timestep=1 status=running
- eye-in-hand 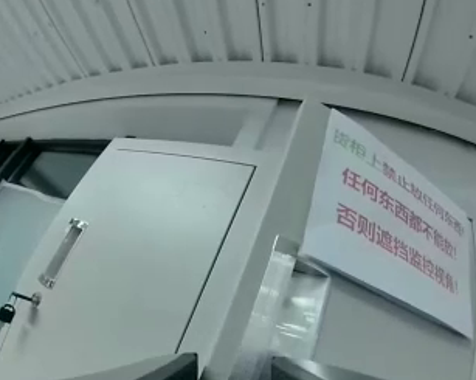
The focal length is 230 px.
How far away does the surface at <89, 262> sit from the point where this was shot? Approx. 26.3 centimeters.
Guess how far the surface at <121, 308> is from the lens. Approx. 21.9 centimeters.
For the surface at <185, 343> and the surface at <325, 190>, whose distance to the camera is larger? The surface at <185, 343>.
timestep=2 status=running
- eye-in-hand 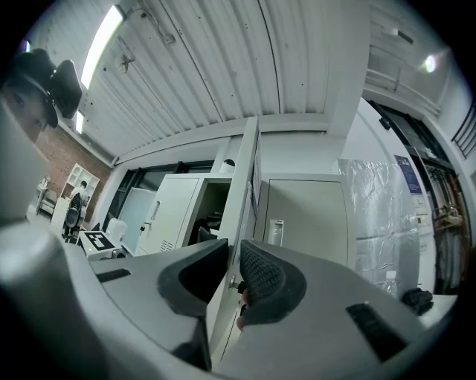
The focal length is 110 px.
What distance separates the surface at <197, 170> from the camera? Approx. 180.7 centimeters.
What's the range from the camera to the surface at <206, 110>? Approx. 125.7 centimeters.
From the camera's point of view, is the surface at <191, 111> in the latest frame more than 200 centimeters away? No.
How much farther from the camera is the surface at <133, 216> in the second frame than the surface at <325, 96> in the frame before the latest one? 69.5 centimeters.
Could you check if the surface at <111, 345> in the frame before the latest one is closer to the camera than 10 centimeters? No.
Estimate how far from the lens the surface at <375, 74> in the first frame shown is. Approx. 109.9 centimeters.
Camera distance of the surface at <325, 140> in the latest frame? Approx. 92.5 centimeters.
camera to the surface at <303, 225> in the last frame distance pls Approx. 29.9 centimeters.
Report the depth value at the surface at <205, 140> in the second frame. Approx. 147.8 centimeters.
